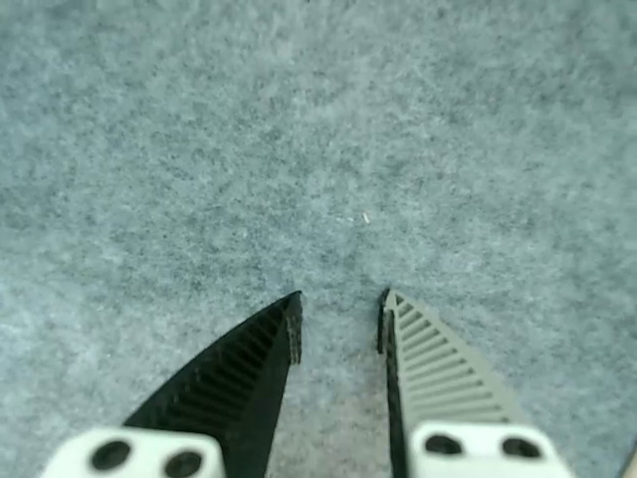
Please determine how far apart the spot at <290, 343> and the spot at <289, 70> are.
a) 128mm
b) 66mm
b)

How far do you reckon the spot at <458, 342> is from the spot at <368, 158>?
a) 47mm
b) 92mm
a)

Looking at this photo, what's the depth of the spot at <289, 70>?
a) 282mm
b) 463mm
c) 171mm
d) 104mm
d)

